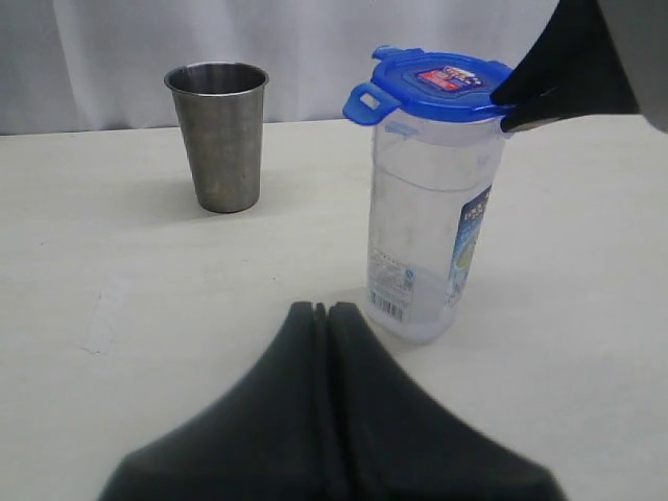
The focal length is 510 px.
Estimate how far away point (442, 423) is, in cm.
6.9
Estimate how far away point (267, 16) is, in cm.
60.9
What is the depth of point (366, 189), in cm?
55.4
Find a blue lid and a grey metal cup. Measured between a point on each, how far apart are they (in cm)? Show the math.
Blue lid: pixel (434, 84), depth ≈ 27.5 cm
Grey metal cup: pixel (219, 136), depth ≈ 44.9 cm
Gap in the image plane ≈ 15.3 cm
Depth gap = 44.9 - 27.5 = 17.4 cm
Total distance = sqrt(gap in the image plane^2 + depth gap^2) = sqrt(15.3^2 + 17.4^2) = 23.2 cm
